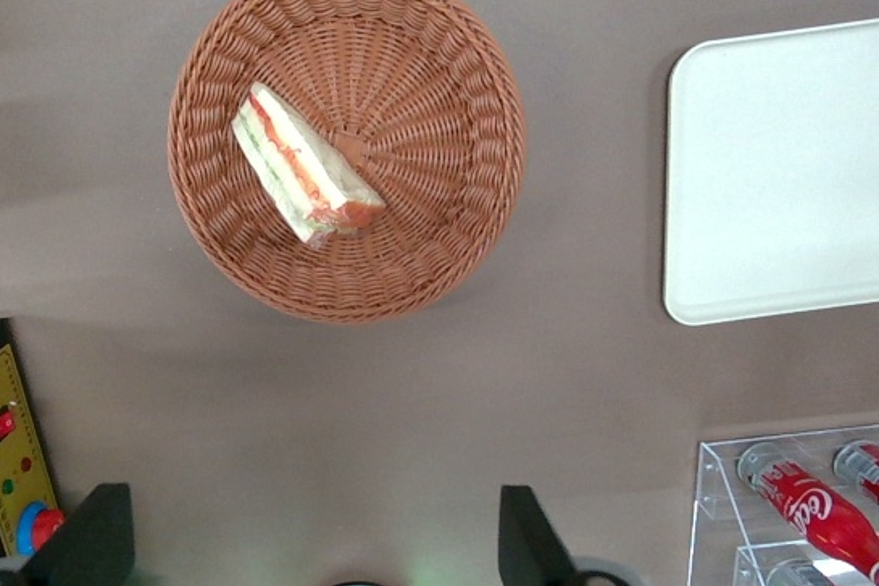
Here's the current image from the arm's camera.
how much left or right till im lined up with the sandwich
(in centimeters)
3.5cm to the left
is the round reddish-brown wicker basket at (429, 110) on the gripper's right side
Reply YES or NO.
YES
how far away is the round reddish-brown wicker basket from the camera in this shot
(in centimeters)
Approx. 54.4cm
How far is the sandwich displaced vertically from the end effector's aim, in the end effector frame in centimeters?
9.7cm up
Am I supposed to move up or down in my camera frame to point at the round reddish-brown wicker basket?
Up
